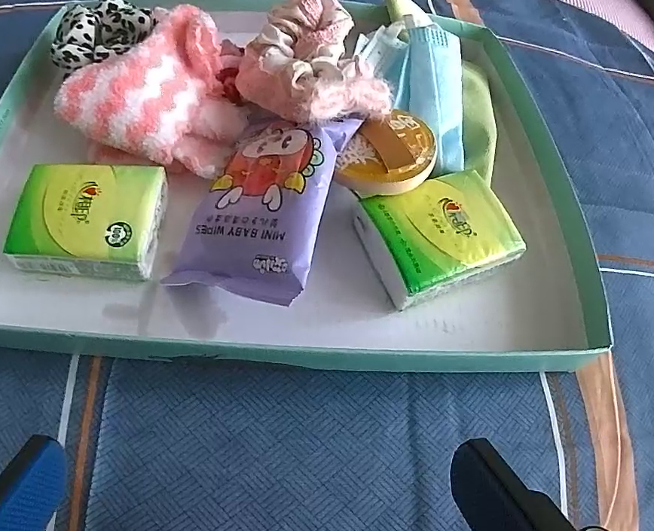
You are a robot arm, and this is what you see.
which of the tray near (261, 353) and the pink scrunchie near (306, 63) does the camera see from farther away
Answer in JSON. Answer: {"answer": "pink scrunchie"}
Where along the depth axis is the purple wipes pack near (261, 205), counting from the camera? I need it in centimetres. Round it. Answer in JSON. Answer: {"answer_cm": 18}
Do you think the leopard scrunchie near (96, 25) or the pink-and-white sock near (137, 96) is closer to the camera? Answer in JSON. Answer: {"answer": "pink-and-white sock"}
From where this photo was taken, how far away is point (27, 67)? I need it in centimetres. Round it. Answer in JSON. Answer: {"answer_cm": 21}
How far does point (565, 306) lie from the point of view of this shot? I need it in centimetres. Round it. Answer in JSON. Answer: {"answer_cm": 20}
For this image, determine the depth of point (224, 508). I need it in centimetres. Round it. Answer in JSON. Answer: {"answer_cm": 14}
Give the depth of point (281, 184) relative to the camera. I need it in centimetres. Round it. Answer in JSON. Answer: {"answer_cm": 18}
From this vantage point, how far off is point (368, 216)? I need it in centimetres. Round it. Answer in JSON. Answer: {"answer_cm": 19}
